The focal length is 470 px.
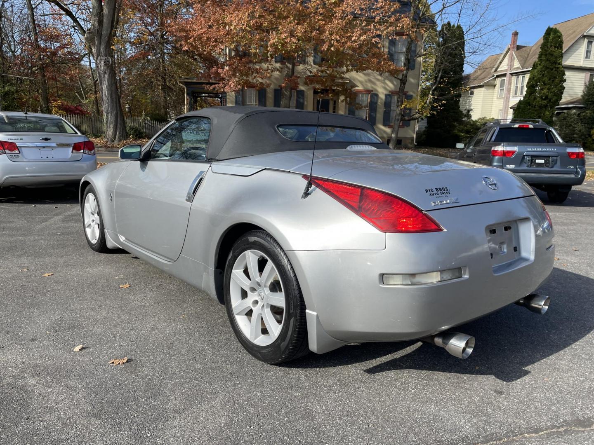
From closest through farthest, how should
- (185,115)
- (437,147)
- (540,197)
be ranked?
(185,115) → (540,197) → (437,147)

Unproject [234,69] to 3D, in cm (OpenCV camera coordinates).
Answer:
(-291, -711, 2156)

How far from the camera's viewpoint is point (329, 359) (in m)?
2.88

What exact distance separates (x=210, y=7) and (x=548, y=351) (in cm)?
1992

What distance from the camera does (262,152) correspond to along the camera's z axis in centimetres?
328

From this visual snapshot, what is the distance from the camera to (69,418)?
7.38 ft

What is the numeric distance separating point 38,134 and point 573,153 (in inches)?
375

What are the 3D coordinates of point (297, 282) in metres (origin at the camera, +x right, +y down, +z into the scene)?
(0.00, 0.32, 2.48)

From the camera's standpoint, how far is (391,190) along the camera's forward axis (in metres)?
2.36

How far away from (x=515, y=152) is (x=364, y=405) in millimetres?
7892

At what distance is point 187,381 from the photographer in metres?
2.60

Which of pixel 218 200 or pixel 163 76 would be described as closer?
pixel 218 200

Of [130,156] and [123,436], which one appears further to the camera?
[130,156]

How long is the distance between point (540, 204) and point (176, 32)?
21.4 meters

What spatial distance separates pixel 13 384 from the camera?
2537mm

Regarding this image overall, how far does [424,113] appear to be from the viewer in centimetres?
2355

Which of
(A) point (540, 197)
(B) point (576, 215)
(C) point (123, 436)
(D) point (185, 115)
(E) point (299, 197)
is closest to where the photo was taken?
(C) point (123, 436)

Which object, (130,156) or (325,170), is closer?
(325,170)

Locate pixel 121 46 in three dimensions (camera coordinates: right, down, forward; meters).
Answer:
(-11.63, -11.63, 30.83)

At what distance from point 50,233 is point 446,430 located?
557 cm

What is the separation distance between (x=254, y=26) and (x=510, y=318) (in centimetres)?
1793

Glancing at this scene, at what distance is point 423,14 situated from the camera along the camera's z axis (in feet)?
67.2

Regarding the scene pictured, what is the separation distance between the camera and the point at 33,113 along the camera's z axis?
27.0ft
